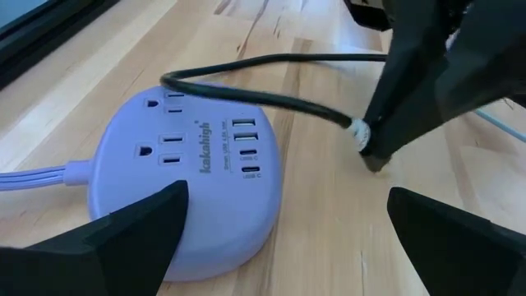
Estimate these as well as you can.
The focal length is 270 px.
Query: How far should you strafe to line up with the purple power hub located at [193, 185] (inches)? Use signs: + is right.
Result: -1.6
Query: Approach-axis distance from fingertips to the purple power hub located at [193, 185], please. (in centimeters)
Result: 0.7
